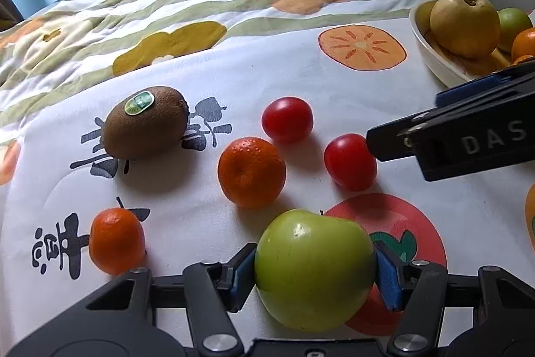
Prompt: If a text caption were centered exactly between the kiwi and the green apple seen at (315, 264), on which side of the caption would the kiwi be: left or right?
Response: left

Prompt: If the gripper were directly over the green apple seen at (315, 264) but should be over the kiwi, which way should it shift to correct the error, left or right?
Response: left

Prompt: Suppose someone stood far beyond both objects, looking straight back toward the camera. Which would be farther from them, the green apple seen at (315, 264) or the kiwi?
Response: the green apple

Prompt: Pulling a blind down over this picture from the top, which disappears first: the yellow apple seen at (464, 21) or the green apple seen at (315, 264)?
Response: the yellow apple

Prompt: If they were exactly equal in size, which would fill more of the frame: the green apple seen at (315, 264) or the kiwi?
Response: the green apple

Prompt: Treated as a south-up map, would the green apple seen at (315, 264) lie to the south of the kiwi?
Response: no

